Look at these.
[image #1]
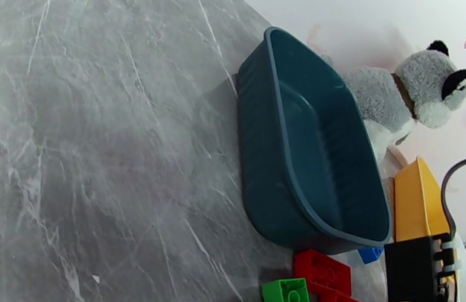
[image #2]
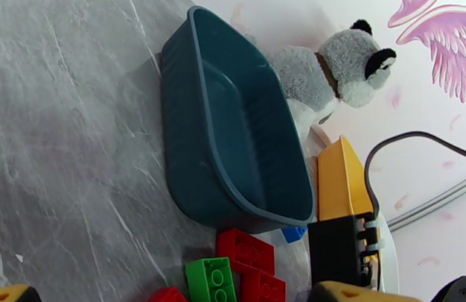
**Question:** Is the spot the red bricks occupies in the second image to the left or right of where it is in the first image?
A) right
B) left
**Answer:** B

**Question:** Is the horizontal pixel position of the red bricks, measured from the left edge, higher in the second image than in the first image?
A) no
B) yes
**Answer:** A

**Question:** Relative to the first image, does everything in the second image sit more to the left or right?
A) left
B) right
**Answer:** A

